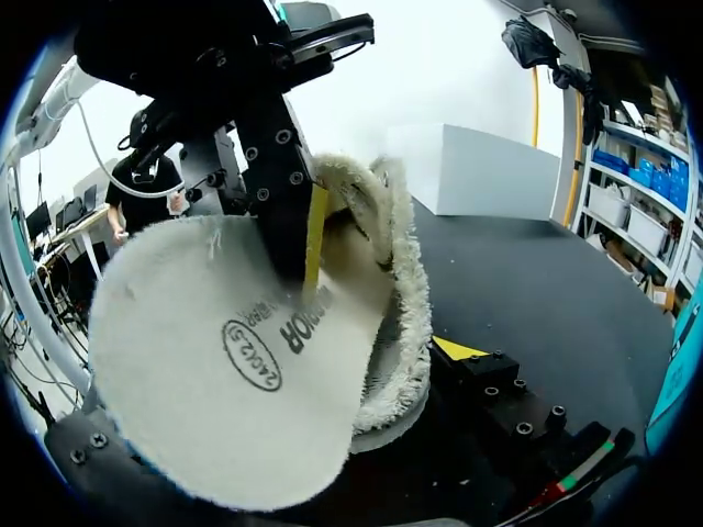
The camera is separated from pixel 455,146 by 281 millimeters.
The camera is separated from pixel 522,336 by 126 millimeters.
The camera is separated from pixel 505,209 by 337 millimeters.
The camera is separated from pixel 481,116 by 1189 millimeters.
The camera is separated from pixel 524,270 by 198 millimeters.
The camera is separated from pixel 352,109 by 1185 millimeters.
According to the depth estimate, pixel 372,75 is 1069 millimeters from the camera.
